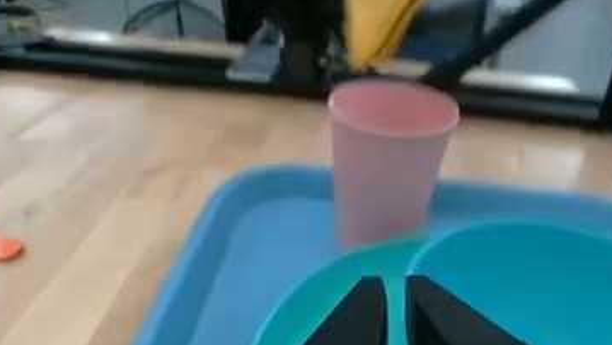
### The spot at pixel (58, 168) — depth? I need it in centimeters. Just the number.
48

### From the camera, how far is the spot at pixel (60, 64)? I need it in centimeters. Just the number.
67

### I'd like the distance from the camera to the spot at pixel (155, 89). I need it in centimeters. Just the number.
65

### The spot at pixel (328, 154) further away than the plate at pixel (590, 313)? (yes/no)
Yes

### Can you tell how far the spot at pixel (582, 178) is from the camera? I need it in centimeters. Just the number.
51

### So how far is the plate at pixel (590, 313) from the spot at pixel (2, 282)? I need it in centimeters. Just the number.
34

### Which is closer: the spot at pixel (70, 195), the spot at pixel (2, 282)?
spot at pixel (2, 282)

